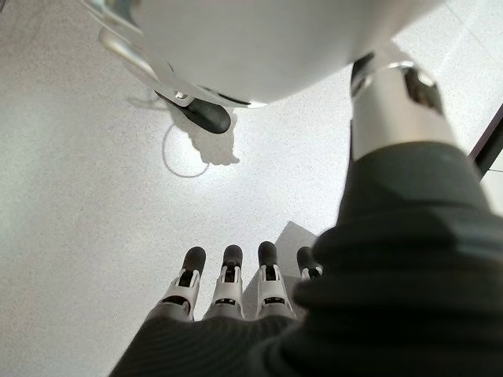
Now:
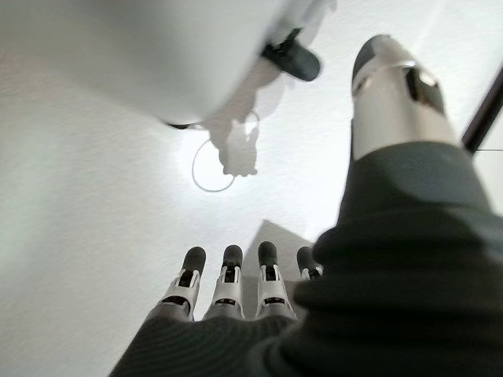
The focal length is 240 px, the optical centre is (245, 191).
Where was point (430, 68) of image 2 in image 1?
[449, 90]
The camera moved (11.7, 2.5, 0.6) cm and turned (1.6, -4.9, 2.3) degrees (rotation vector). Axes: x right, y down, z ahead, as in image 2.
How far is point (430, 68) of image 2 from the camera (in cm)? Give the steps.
In image 1: (449, 90)
Lens distortion: small
With the camera's turn undone = (449, 90) rotated by (-1.6, 4.9, -2.3) degrees = (480, 81)
Parallax in x = 480 − 430 = 50 px
Pixels from centre = 480 − 245 = 235 px
Depth = (focal length × move right − pixels from centre × move ahead) ÷ parallax = (240 × 11.7 − 235 × 0.6) ÷ 50 = (2808 − 141) ÷ 50 = 2667 ÷ 50 = 53.3 cm
